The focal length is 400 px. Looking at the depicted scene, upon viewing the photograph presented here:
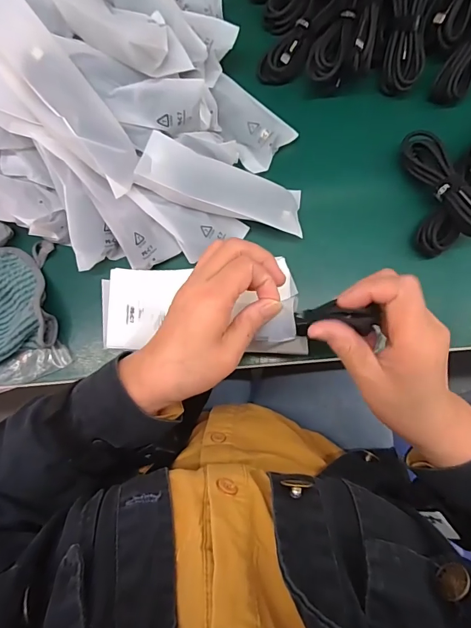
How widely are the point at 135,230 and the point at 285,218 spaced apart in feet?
0.458

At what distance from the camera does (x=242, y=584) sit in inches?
7.46

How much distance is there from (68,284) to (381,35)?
15.27 inches

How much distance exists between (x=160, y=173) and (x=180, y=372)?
0.184 meters

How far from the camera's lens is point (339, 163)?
415 mm

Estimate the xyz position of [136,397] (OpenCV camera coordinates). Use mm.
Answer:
(-69, 59, 275)

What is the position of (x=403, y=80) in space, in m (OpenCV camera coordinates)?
(0.157, -0.217, 0.390)

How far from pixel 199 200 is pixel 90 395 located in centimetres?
19.2

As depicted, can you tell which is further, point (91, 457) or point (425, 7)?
point (425, 7)

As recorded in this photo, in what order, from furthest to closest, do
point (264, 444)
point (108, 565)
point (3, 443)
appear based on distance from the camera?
1. point (264, 444)
2. point (3, 443)
3. point (108, 565)

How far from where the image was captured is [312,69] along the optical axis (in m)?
0.390

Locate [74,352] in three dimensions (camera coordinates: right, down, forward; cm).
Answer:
(-16.4, 4.0, 40.2)

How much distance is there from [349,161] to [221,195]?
5.65 inches

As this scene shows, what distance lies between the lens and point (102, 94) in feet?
1.113

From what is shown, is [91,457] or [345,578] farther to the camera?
[91,457]

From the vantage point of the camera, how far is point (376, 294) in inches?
10.01

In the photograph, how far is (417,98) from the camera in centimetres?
41.1

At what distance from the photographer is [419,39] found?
1.262 feet

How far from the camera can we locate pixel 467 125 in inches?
15.82

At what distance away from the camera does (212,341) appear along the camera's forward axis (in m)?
0.268

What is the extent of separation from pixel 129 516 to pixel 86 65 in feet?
1.120

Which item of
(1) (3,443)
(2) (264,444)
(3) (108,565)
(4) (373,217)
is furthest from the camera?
(4) (373,217)

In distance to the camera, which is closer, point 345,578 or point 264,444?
point 345,578
